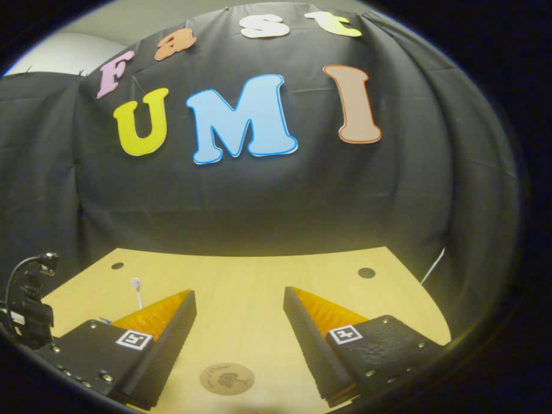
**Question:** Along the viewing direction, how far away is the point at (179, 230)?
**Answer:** ~69.3 centimeters

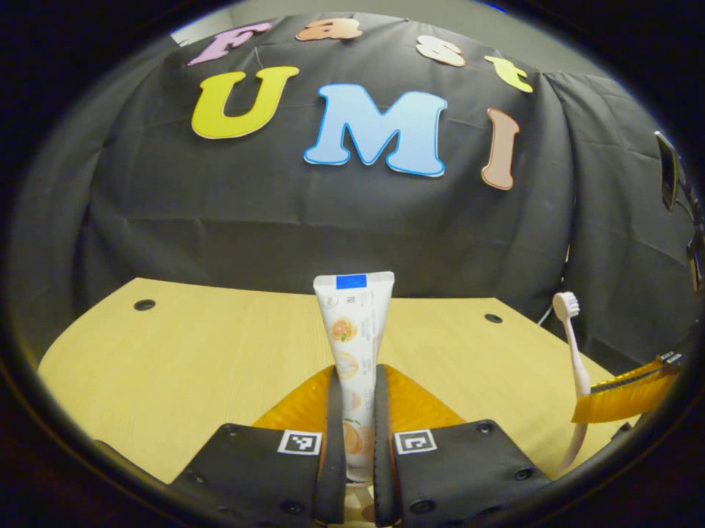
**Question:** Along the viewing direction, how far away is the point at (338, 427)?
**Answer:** ~6.9 centimeters

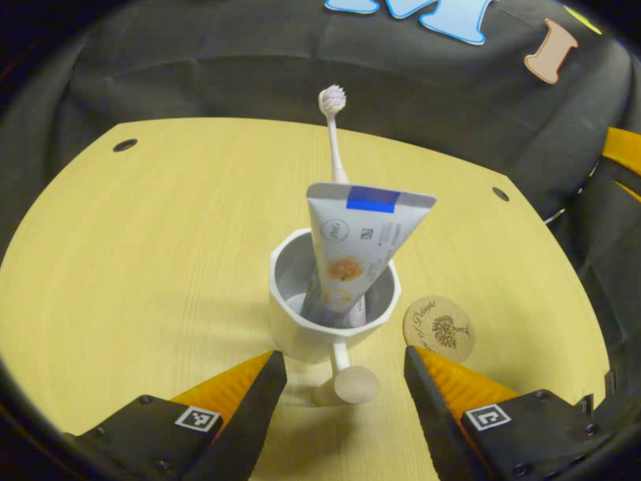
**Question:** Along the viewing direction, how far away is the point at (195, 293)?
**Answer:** ~22.8 centimeters

